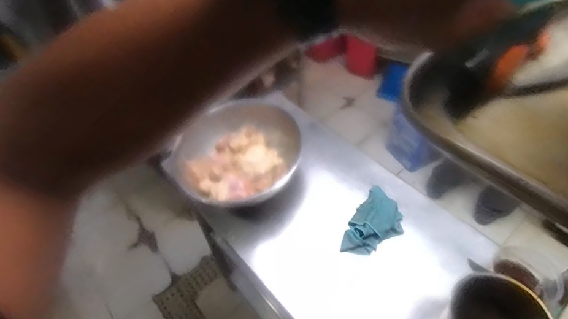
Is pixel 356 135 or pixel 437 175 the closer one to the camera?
pixel 437 175

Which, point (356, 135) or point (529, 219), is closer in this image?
point (529, 219)

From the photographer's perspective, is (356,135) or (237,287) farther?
(356,135)

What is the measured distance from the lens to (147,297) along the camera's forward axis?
1.717m

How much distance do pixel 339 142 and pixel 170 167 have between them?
0.475m

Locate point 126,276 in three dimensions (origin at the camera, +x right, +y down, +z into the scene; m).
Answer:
(-0.797, 0.593, 1.779)

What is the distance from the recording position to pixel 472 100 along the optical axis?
0.795 feet

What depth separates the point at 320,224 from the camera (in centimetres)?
118.4

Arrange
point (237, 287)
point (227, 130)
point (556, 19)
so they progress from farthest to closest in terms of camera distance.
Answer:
1. point (237, 287)
2. point (227, 130)
3. point (556, 19)

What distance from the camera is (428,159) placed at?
6.229 ft

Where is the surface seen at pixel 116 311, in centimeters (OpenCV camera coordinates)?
(-79.3, 72.1, 167.3)

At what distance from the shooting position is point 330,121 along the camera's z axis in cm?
255.6

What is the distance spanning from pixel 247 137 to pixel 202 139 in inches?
5.17

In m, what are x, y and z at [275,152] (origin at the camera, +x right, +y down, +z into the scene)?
(-0.021, -0.018, 0.900)

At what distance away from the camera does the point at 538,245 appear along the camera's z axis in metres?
1.552

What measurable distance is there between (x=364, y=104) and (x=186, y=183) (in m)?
1.852

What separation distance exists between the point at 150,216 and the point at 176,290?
46.4 centimetres

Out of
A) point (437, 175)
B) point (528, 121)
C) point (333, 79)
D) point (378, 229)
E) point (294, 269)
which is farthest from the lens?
point (333, 79)

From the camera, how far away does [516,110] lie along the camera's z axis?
0.809ft

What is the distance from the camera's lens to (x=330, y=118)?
255.0 cm

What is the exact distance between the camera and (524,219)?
1.713 m

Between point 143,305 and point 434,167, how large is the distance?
1.636 m

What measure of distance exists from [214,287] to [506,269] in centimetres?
128.9
